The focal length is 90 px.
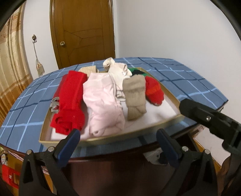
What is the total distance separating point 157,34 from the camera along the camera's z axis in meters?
0.617

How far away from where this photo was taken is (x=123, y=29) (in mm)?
966

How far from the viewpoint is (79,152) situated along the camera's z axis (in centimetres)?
12.8

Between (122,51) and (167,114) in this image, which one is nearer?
(167,114)

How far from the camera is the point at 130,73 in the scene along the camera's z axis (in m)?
0.245

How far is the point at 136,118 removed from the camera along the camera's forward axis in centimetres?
18.0

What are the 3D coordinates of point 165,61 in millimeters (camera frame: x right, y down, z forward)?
(327, -288, 529)

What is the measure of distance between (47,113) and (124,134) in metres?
0.175

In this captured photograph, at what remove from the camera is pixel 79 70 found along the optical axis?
247 mm

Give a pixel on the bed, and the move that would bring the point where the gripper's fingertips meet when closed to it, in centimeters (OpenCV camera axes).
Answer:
(188, 78), offset (32.7, -14.8, 19.4)

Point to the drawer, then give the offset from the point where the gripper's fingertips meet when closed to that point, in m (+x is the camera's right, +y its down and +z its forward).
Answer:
(136,132), offset (0.029, 0.012, 0.006)

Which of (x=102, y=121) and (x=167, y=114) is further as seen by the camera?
(x=167, y=114)

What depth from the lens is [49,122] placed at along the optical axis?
0.163m

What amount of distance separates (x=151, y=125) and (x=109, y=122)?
67 millimetres

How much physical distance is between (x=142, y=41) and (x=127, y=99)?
0.959 meters

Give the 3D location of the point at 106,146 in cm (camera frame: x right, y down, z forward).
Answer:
(-1.9, 7.1, 13.8)

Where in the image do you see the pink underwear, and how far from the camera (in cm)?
[102,102], 16.6 cm

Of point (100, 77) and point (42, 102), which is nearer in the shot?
point (100, 77)

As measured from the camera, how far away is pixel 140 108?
177 mm

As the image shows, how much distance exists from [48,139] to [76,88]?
12.3cm
